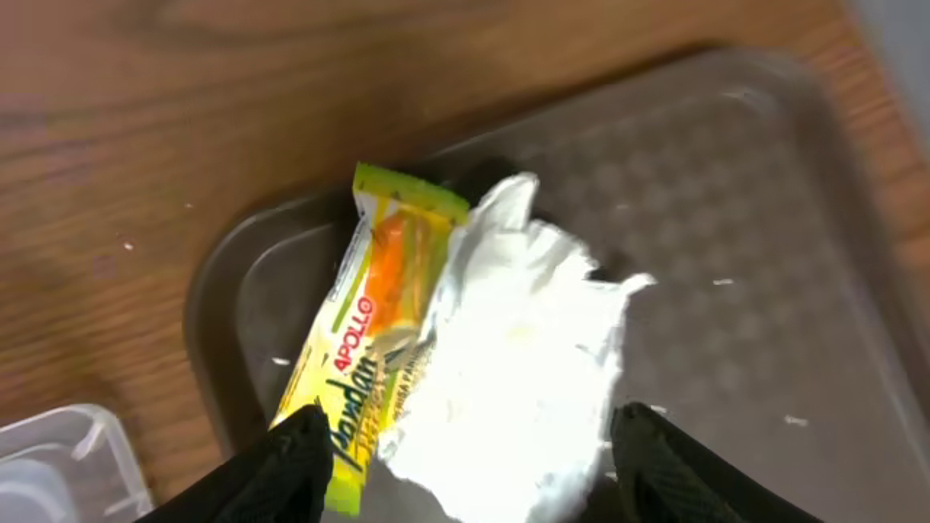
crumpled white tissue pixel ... (509, 363)
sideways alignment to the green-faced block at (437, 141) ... no green-faced block visible
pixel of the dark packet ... not in frame
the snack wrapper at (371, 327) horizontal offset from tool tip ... left 0.039m
